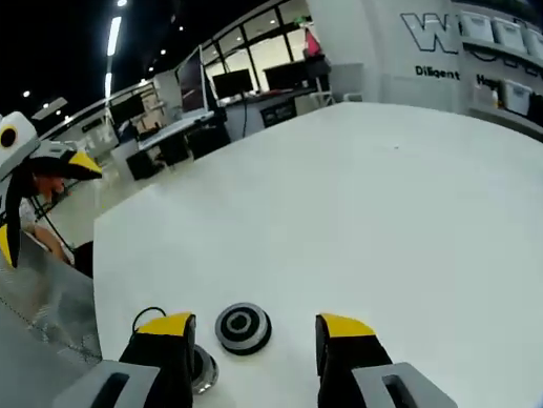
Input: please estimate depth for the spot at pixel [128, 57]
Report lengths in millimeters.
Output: 2926 mm.
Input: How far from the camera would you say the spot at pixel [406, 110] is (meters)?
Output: 0.697 m.
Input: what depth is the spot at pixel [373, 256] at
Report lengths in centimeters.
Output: 20.0 cm.
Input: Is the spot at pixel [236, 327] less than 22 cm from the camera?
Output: Yes.
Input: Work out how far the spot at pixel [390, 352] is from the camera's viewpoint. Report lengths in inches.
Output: 4.6 in.
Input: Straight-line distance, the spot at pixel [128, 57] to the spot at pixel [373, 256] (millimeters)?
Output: 4884 mm.
